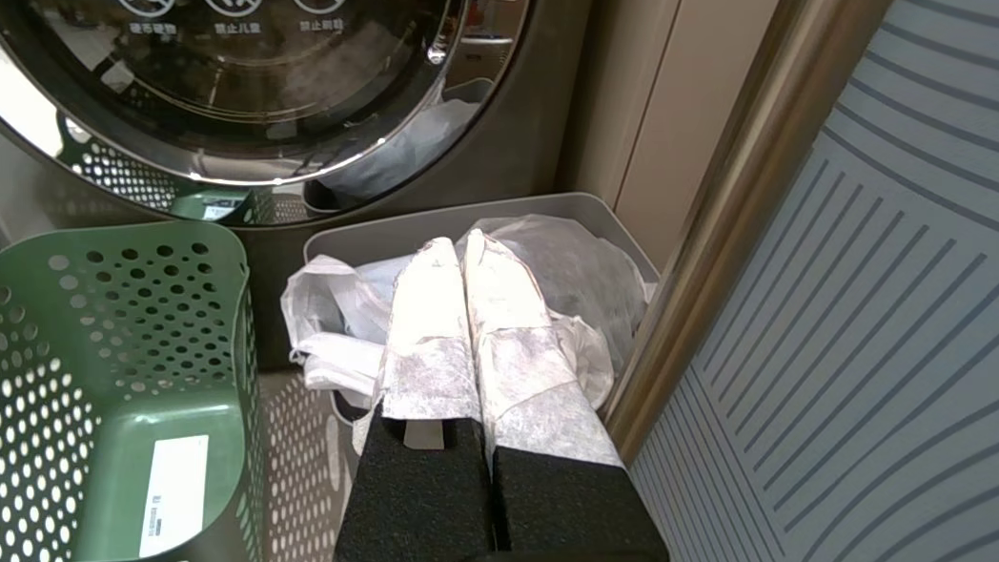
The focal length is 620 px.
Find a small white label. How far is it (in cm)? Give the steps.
Location: (173, 493)
Opposite edges: (146, 492), (204, 500)
Size in pixels = √((204 − 146)² + (500 − 492)²) = 59 px
Actual size ≈ 7.6 cm
Distance = focal length × actual size ÷ size in pixels = 620 × 7.6 ÷ 59 = 79.9 cm
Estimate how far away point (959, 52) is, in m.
0.21
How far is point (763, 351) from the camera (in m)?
0.33
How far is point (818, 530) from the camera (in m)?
0.30
